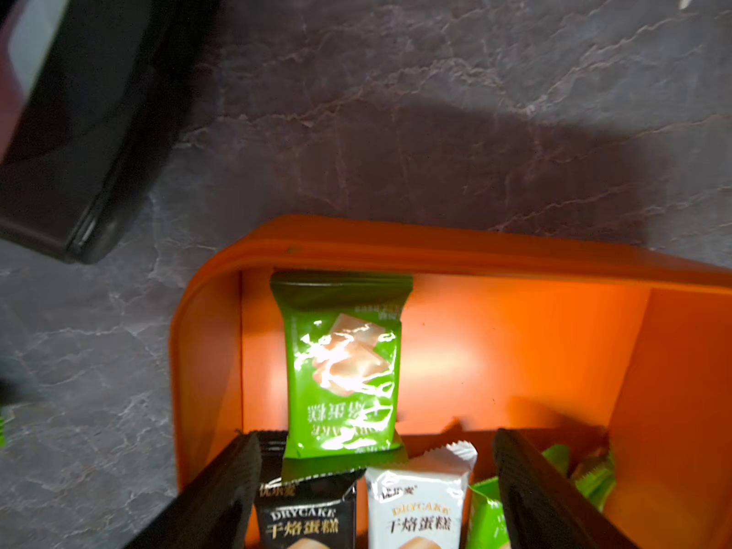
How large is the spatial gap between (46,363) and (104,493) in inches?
2.50

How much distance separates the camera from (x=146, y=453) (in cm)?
14.2

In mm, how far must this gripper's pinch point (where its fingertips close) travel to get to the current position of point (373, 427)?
33

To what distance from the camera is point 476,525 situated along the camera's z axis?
0.489 feet

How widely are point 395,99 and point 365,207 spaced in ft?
0.13

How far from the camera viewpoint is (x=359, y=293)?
0.369 ft

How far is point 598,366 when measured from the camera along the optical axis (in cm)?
14.9

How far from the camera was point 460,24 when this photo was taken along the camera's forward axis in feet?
0.35

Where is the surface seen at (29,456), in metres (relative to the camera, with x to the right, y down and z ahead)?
(-0.143, 0.072, 0.137)

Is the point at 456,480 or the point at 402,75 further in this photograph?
the point at 456,480

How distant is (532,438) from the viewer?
0.16 metres

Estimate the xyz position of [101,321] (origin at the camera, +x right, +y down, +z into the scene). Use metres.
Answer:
(-0.103, 0.017, 0.125)

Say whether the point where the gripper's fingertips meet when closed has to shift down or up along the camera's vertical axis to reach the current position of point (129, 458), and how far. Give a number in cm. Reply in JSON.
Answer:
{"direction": "down", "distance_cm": 2.7}

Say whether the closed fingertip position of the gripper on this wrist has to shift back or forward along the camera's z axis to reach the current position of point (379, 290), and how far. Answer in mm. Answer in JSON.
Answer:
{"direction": "forward", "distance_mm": 18}

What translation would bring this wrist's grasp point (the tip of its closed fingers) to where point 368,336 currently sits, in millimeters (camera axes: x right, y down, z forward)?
(-3, -28, 20)

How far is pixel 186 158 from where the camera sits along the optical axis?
112mm

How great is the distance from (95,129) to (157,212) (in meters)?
0.04

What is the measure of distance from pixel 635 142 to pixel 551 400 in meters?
0.12

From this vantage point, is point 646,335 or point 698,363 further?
point 646,335

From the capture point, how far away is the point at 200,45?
0.336ft

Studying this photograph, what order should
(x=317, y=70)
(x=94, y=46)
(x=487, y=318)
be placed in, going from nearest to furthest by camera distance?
(x=94, y=46) < (x=317, y=70) < (x=487, y=318)

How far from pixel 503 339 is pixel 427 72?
0.359ft

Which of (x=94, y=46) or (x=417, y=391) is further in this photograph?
(x=417, y=391)

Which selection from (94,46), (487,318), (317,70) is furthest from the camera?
(487,318)

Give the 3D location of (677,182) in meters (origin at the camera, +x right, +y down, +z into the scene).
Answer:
(0.138, -0.038, 0.130)

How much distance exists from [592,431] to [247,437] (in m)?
0.17

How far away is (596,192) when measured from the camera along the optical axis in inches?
5.05
